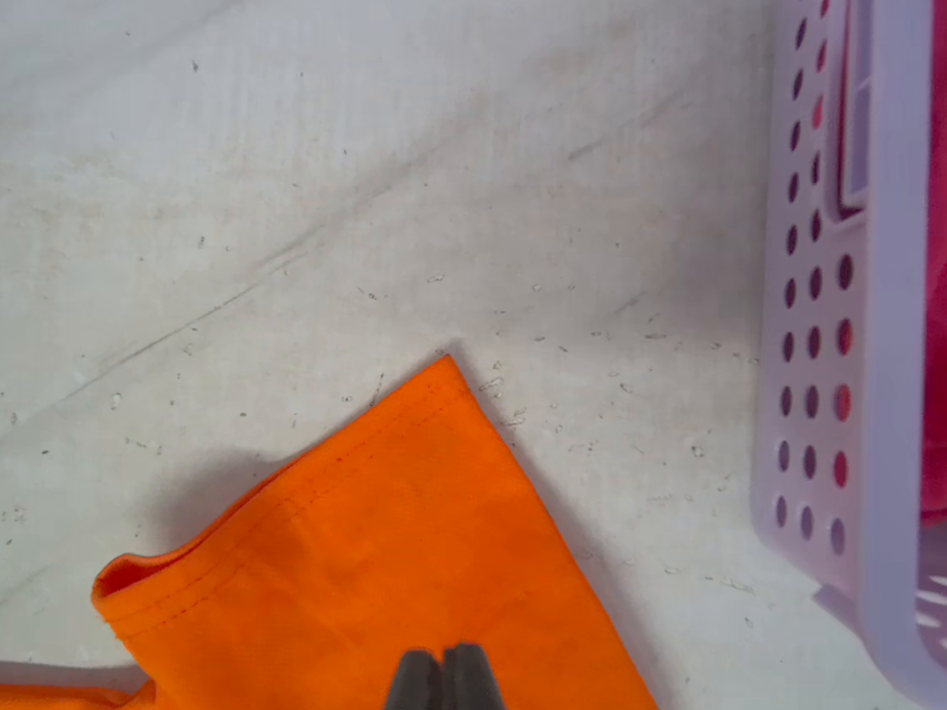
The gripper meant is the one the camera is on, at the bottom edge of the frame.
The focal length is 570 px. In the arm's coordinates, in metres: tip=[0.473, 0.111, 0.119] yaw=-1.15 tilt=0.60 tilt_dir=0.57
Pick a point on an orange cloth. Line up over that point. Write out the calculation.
Orange cloth: at (398, 546)
Going straight down, the gripper lands at: (470, 555)
Error right in the picture ~ -0.025 m
Error up in the picture ~ 0.001 m
Picture right, in the arm's axes = (cos(yaw), sin(yaw)) = (cos(-1.15), sin(-1.15)) = (0.408, -0.913)
Picture up, in the arm's axes = (-sin(yaw), cos(yaw)) = (0.913, 0.408)
Move = error right * picture right + error up * picture up = -0.025 * (0.408, -0.913) + 0.001 * (0.913, 0.408) = (-0.009, 0.023) m
Goal = tip + move = (0.473, 0.111) + (-0.009, 0.023) = (0.464, 0.134) m
Distance to move = sqrt((-0.009)**2 + 0.023**2) = 0.025 m
Lined up before moving (within 0.02 m)? 0.025 >= 0.02, so no
